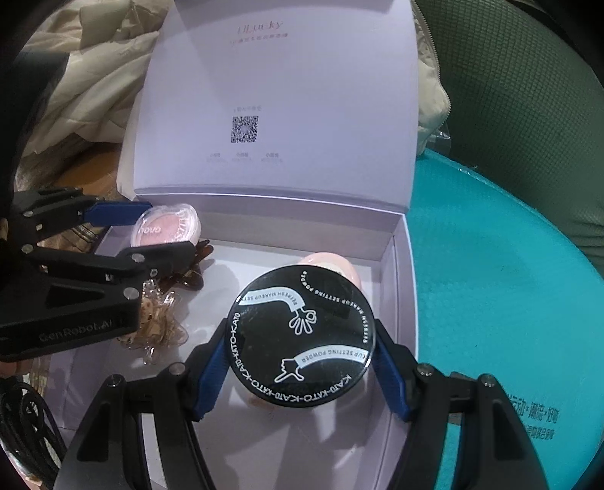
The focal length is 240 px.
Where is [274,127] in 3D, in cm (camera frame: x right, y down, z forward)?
(-1.8, -7.8, 14.2)

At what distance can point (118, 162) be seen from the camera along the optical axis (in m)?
0.225

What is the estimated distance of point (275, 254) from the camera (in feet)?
0.638

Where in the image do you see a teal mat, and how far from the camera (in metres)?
(492, 282), 0.174 metres

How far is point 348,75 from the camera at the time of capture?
123 mm

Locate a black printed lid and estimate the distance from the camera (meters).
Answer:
[302,335], 0.091 meters

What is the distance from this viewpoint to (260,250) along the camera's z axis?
7.78 inches

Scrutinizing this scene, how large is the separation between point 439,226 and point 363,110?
0.148m

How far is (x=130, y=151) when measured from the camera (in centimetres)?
18.3

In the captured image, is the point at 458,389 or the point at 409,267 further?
the point at 409,267

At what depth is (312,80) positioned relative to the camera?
0.421 feet

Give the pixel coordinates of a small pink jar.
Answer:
[340, 263]

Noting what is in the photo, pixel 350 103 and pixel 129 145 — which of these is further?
pixel 129 145

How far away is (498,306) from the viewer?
0.520 feet

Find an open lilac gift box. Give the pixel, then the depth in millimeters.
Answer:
(401, 263), 131 millimeters

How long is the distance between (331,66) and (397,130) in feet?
0.202

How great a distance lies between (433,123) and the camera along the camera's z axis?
237mm

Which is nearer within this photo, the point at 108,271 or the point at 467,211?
the point at 108,271

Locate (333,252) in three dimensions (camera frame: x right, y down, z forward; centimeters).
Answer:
(2.5, 0.6, 18.8)

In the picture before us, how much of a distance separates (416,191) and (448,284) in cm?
11.8

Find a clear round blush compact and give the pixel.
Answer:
(166, 227)

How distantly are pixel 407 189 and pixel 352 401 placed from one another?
140 millimetres
